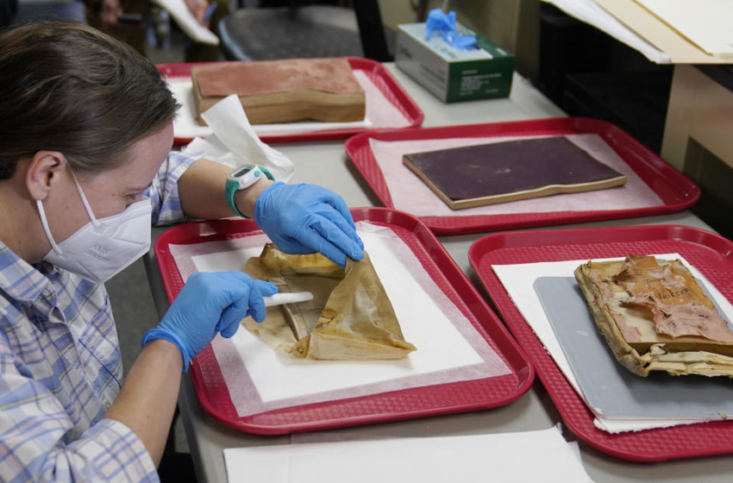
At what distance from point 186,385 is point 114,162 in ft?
0.99

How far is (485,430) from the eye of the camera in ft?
2.91

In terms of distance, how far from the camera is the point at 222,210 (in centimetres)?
127

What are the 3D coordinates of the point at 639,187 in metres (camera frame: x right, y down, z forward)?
(0.55, -0.11, 1.46)

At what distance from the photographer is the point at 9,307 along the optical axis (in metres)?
0.84

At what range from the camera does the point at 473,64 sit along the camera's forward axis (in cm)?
174

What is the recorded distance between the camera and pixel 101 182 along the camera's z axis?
0.89 metres

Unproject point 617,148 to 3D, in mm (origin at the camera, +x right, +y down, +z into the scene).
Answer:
(554, -205, 1593)

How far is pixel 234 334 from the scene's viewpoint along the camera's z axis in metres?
1.00

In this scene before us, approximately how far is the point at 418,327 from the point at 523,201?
1.51ft

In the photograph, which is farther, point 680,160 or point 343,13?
point 343,13

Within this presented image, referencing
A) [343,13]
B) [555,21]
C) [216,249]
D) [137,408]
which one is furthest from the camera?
[343,13]

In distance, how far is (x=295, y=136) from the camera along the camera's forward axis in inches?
62.2

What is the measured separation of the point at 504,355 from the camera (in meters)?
0.99

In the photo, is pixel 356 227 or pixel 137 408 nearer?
pixel 137 408

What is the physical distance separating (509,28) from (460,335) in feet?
4.11

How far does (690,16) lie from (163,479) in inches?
50.8

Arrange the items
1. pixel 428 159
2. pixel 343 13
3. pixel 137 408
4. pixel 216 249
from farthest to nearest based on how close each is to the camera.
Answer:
pixel 343 13 → pixel 428 159 → pixel 216 249 → pixel 137 408

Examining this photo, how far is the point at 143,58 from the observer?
957mm

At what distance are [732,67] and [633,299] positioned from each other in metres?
0.55

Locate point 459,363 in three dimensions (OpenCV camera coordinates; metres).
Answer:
(0.12, 0.16, 0.97)

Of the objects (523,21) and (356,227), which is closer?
(356,227)

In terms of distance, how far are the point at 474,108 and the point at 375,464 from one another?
1130mm
